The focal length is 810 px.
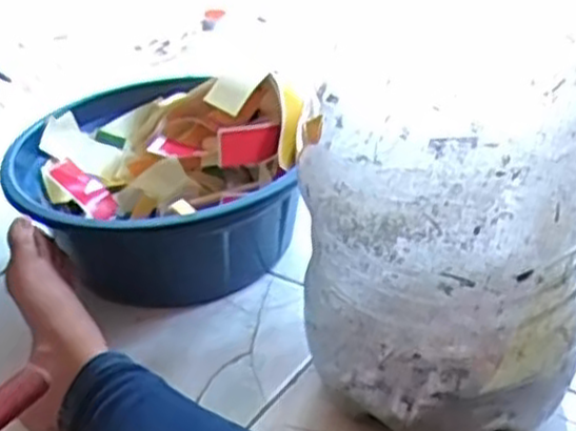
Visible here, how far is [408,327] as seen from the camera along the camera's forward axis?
60.9cm

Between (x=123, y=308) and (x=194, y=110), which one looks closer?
(x=123, y=308)

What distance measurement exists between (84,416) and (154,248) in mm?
196

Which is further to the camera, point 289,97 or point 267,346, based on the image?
point 289,97

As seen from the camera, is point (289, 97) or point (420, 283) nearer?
point (420, 283)

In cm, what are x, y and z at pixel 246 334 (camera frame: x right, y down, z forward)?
(-4.3, 12.4, 84.4)

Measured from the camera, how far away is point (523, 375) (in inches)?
24.82

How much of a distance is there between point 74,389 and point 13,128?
41.05 inches

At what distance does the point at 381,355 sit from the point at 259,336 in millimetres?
232

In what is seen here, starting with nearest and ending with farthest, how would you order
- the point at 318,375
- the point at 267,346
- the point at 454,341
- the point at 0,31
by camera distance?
the point at 454,341
the point at 318,375
the point at 267,346
the point at 0,31

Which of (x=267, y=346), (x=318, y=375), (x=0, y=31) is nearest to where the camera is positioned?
(x=318, y=375)

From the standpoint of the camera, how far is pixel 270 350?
0.815 meters

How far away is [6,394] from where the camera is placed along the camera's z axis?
48.3cm

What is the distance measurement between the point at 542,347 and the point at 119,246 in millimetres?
423

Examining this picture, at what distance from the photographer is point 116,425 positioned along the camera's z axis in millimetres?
656

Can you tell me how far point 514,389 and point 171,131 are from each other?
1.800 ft

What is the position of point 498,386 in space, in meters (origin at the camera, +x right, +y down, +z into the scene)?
(0.164, 0.134, 0.634)

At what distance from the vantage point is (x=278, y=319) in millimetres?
863

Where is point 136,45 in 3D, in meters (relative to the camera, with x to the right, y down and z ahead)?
(-0.329, -0.369, 1.769)

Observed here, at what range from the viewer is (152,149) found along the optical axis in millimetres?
1000

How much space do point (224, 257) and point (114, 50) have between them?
3.394 ft

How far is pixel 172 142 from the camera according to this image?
39.19 inches

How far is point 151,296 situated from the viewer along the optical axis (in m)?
0.883
